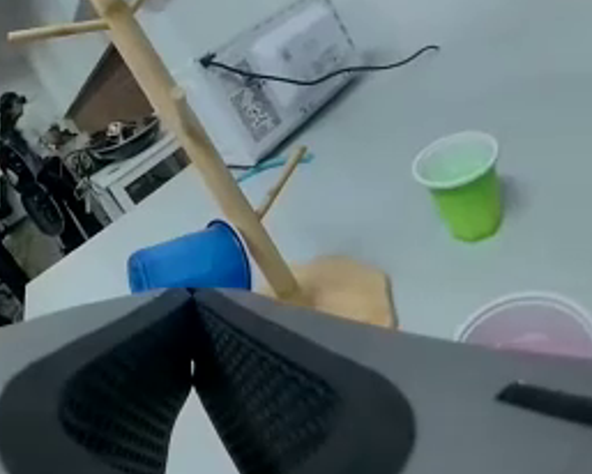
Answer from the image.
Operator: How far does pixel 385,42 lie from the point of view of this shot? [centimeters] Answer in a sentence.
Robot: The depth of pixel 385,42 is 93.1 centimeters.
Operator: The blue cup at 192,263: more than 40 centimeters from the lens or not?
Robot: no
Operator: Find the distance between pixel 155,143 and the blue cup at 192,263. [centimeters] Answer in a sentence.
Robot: The vector from pixel 155,143 to the blue cup at 192,263 has a length of 141.2 centimeters.
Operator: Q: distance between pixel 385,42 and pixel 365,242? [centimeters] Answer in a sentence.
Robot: The straight-line distance between pixel 385,42 and pixel 365,242 is 79.1 centimeters.
